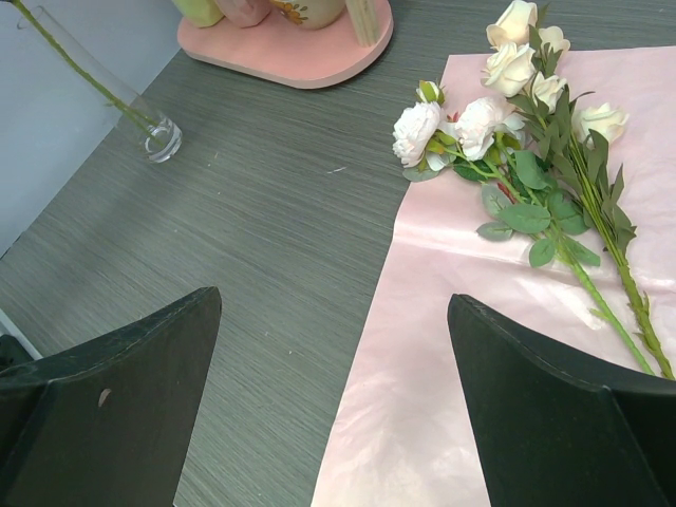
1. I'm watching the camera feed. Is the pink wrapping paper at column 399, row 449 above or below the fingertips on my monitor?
below
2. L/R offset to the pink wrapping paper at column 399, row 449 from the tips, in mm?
right 51 mm
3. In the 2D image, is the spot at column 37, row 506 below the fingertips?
yes
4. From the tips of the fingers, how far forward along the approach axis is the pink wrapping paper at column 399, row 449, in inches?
0.4 in
